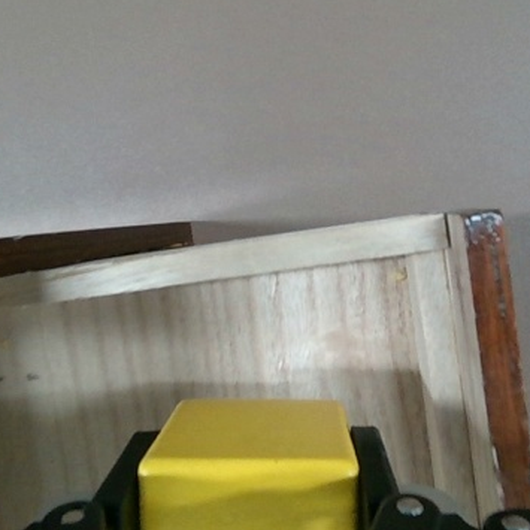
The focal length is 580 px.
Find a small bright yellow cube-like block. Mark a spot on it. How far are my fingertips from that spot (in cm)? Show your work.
Where the fingertips would meet: at (255, 456), depth ≈ 16.4 cm
Small bright yellow cube-like block: at (248, 481), depth ≈ 12.8 cm
Forward = object depth − fingertip depth = 12.8 − 16.4 = -3.6 cm
Right of the fingertips ≈ 0.1 cm
Down from the fingertips ≈ -0.7 cm
Straight-line distance = √(forward² + right² + down²) = √((-3.6)² + 0.1² + (-0.7)²) = 3.7 cm
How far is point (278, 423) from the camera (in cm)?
14.7
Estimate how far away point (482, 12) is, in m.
0.301
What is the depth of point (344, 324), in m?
0.196
